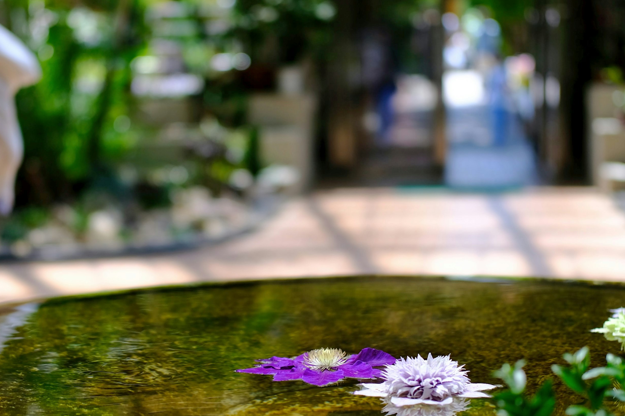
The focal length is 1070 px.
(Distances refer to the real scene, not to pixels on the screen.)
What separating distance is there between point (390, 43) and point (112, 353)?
940cm

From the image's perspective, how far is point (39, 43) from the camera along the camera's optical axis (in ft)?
21.8

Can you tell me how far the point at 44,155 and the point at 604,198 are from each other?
4074mm

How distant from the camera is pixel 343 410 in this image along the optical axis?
1.01 metres

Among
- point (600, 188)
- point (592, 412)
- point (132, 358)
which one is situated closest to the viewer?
point (592, 412)

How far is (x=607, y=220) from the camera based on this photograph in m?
6.87

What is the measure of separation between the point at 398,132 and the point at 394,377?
9.57m

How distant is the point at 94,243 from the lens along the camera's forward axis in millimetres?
6027

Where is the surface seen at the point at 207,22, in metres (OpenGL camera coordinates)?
(-0.94, 1.67, -9.64)

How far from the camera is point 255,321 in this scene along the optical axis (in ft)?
4.47

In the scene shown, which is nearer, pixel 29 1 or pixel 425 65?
pixel 29 1

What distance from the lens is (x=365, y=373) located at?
1033 millimetres

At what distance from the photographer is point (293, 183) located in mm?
8600

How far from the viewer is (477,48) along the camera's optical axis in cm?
1685

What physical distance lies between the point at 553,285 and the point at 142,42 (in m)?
5.88

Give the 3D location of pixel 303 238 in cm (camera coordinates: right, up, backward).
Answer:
(-5, -18, -632)

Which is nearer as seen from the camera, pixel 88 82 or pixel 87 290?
pixel 87 290

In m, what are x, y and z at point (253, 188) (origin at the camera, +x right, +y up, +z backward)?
(-0.44, 0.15, -8.04)

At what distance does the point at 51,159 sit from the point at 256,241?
4.85 feet

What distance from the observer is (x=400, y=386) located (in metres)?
0.94

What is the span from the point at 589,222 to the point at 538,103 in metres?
4.00

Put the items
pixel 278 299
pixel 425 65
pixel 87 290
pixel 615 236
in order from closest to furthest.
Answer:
pixel 278 299
pixel 87 290
pixel 615 236
pixel 425 65

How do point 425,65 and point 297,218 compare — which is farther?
point 425,65
